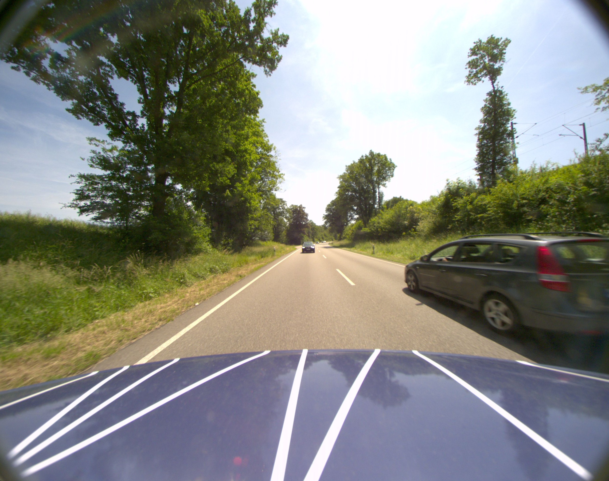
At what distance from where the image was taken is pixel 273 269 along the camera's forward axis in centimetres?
1299

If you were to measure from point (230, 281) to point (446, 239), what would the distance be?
16182 millimetres

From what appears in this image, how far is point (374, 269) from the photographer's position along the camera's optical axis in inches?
465

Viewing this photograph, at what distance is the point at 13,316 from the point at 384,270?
12044 mm

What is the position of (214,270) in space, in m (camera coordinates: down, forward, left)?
(1.39, 10.83, 4.64)

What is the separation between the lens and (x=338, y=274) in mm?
10371

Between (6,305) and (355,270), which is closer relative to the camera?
(6,305)

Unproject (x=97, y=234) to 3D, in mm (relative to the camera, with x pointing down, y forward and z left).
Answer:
(-503, 13314, 12963)

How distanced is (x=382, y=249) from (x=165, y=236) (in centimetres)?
2199

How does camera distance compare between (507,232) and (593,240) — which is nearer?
(593,240)

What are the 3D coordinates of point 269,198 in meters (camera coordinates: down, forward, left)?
(-7.48, 36.08, 6.10)

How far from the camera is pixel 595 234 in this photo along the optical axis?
9.41m

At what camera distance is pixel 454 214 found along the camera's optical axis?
1907 cm

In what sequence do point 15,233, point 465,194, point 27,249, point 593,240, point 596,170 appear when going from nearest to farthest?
point 27,249 → point 15,233 → point 593,240 → point 596,170 → point 465,194

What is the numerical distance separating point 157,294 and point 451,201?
877 inches

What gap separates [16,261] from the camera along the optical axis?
6.20 m

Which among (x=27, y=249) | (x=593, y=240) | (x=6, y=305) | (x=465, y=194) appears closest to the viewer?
(x=6, y=305)

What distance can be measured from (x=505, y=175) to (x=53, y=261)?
106ft

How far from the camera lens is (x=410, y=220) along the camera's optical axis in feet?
91.9

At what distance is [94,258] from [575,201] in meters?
21.5

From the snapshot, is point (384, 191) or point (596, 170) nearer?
point (596, 170)

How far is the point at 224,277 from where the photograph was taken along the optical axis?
34.7 ft

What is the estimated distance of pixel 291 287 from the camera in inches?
308
